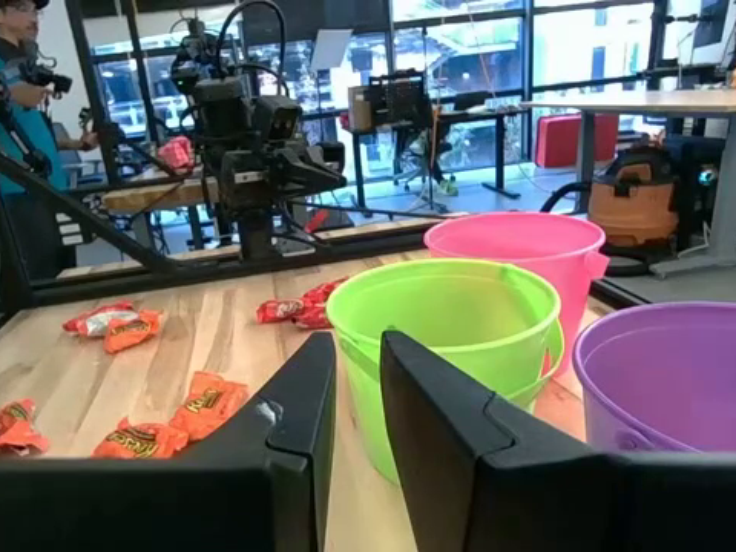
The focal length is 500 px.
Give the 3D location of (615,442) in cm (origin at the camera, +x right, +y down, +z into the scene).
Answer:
(9.9, 6.7, 21.0)

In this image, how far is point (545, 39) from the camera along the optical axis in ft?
14.600

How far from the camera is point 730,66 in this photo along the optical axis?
132.70 inches

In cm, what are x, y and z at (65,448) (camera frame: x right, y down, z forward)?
(-24.6, 14.0, 38.3)

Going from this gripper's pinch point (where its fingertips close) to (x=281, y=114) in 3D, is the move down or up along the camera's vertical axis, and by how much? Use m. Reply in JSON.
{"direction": "up", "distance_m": 0.206}

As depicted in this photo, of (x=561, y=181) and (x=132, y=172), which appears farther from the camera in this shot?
(x=561, y=181)

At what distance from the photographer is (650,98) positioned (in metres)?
3.015

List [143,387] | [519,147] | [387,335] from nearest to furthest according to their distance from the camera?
[387,335]
[143,387]
[519,147]

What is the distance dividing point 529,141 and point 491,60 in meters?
1.060

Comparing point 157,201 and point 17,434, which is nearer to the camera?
point 17,434

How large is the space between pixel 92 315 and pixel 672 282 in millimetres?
2887

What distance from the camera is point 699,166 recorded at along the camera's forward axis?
3.058 metres

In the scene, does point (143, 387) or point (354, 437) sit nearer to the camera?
point (354, 437)

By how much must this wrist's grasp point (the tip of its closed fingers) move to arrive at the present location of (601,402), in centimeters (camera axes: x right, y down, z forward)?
(9.6, 3.4, 10.5)

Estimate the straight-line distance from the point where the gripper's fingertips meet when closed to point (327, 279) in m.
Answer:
0.601

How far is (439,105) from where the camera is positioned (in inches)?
177.14

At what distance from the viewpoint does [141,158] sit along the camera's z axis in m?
1.948

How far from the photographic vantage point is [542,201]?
4.345 metres

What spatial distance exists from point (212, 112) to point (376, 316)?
357mm

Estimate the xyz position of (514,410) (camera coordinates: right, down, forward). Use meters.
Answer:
(0.021, 0.019, 0.073)

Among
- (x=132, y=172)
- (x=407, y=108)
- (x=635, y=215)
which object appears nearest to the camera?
(x=132, y=172)

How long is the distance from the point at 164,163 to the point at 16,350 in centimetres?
144.1

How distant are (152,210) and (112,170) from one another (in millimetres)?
345

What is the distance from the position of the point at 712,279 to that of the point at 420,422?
3194mm

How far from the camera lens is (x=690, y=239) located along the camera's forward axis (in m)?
3.166

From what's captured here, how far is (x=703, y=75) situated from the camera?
3.614 m

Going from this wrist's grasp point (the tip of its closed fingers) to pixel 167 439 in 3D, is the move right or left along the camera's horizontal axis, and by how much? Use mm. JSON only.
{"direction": "left", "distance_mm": 149}
